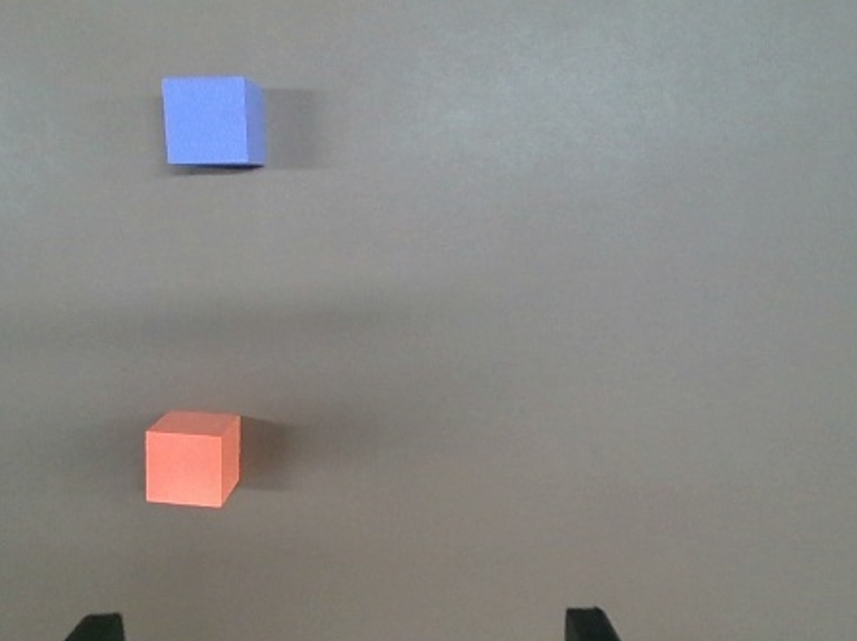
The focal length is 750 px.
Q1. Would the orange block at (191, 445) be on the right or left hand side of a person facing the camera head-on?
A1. right

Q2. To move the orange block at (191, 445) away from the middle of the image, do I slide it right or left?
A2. left

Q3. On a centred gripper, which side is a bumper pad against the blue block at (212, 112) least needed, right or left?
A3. right

